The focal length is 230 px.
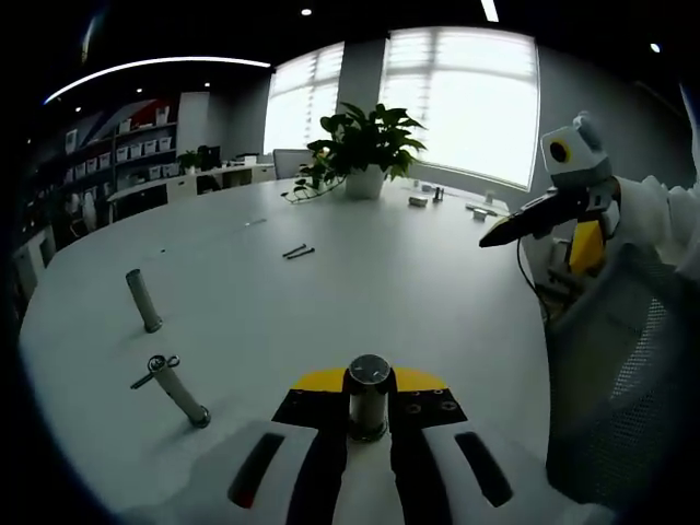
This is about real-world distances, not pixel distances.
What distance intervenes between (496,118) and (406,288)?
2316 millimetres

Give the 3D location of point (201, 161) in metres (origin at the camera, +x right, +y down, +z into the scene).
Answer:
(-2.332, -1.503, 2.441)

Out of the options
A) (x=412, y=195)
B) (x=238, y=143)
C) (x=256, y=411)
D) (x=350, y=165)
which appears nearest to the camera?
(x=256, y=411)

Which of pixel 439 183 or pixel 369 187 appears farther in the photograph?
pixel 439 183

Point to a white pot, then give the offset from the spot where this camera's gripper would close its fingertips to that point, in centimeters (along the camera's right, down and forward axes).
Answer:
(364,182), offset (-0.4, -35.0, 64.8)

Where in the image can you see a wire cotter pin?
[154,370]

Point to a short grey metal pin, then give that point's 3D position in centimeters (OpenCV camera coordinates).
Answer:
(369, 395), at (0.2, 6.2, 9.8)

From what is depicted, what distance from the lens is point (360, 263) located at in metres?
0.345

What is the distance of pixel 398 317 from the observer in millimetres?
239

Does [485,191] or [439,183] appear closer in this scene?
[485,191]

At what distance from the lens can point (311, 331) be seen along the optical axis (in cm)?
20.7

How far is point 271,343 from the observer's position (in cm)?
18.6

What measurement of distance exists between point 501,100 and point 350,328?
8.200 feet

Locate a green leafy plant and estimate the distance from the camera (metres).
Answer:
[366, 132], 0.710 metres

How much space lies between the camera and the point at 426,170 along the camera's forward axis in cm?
219.8

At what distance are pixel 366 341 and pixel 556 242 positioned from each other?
1.714 m

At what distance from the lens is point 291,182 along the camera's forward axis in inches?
43.95

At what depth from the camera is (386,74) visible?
199.0cm

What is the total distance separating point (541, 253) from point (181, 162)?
14.451ft

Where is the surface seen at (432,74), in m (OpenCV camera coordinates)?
(0.718, -2.035, 1.748)

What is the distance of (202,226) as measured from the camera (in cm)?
43.5
